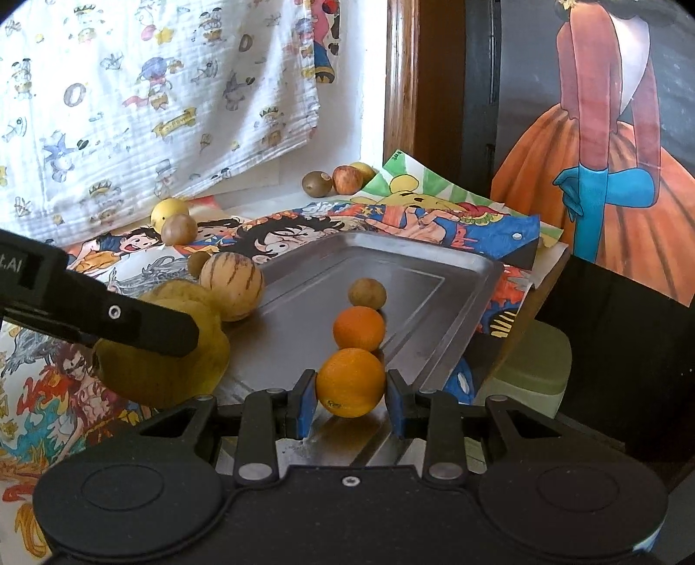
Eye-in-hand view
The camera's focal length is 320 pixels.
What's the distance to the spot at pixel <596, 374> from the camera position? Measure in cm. approx. 66 centimetres
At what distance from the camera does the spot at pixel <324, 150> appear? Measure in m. approx. 0.61 metres
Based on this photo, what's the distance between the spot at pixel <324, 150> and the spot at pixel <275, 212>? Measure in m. approx. 0.21 metres
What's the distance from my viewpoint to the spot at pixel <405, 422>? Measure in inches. approx. 4 inches
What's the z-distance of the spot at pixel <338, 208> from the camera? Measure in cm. approx. 48 centimetres
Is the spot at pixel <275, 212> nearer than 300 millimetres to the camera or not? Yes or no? no
